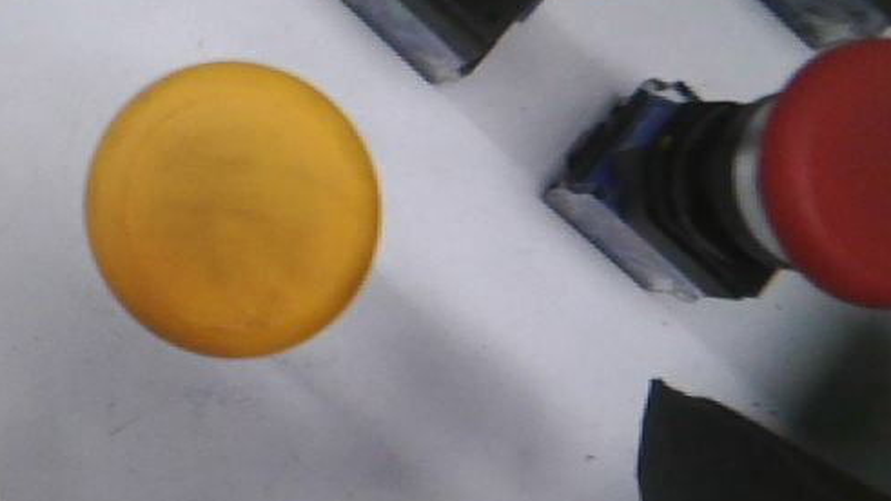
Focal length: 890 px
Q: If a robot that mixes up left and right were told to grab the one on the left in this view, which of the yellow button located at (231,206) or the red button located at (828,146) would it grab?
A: the red button
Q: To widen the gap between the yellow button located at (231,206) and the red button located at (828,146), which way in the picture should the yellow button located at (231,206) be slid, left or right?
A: left
